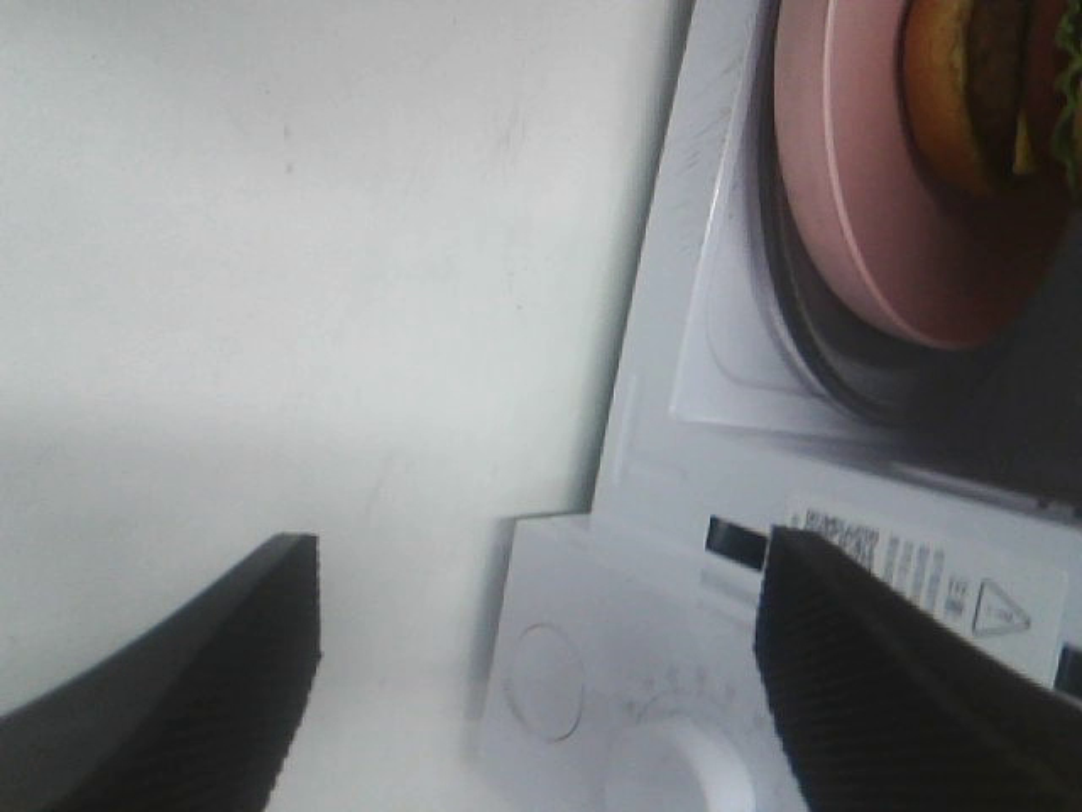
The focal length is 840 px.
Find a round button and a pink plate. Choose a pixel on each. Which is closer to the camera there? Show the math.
Round button: pixel (546, 685), depth ≈ 27.8 cm
Pink plate: pixel (934, 263), depth ≈ 32.7 cm
Comparison: 27.8 < 32.7
Closer: round button
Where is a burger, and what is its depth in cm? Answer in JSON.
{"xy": [989, 66], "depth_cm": 30.5}
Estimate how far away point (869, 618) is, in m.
0.091
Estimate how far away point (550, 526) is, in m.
0.289
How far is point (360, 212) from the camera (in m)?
0.257
